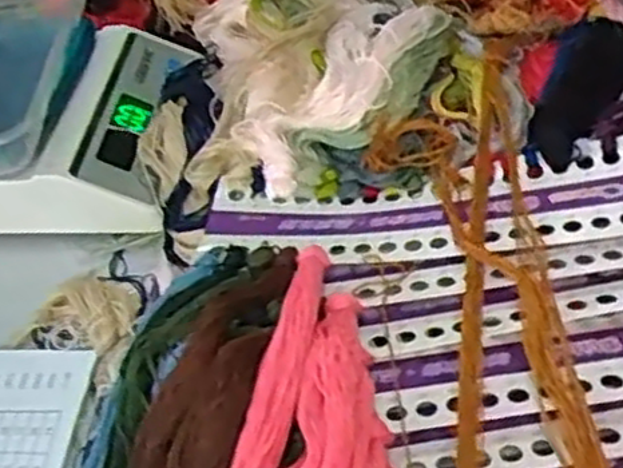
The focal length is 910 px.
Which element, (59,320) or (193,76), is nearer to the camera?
(59,320)

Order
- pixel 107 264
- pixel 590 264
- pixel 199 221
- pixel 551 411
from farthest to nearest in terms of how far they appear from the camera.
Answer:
pixel 107 264 > pixel 199 221 > pixel 590 264 > pixel 551 411

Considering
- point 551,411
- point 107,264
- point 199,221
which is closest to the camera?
point 551,411

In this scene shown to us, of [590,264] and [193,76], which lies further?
[193,76]

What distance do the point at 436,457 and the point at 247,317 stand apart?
0.112m

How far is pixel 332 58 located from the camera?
0.581m

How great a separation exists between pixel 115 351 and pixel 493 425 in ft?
0.725

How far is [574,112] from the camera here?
20.93 inches

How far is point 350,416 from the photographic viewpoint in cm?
38.5

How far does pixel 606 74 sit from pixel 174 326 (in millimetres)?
301

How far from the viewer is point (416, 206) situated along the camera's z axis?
523 mm

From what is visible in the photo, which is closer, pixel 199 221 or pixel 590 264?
pixel 590 264

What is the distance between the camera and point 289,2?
2.092ft

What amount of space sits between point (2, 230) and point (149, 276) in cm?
12.2

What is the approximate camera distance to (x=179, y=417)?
0.423 metres

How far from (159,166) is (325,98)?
12.0 centimetres

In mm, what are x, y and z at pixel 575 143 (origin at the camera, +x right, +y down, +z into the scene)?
(146, -50, 515)

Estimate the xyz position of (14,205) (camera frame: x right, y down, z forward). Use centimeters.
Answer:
(-19.8, -1.9, 59.3)

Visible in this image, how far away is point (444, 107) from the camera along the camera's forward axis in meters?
0.560

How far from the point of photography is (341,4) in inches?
26.06

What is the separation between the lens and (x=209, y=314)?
0.434 metres

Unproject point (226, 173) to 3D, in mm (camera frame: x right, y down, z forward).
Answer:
(-51, -37, 547)

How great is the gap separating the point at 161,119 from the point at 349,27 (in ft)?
0.464
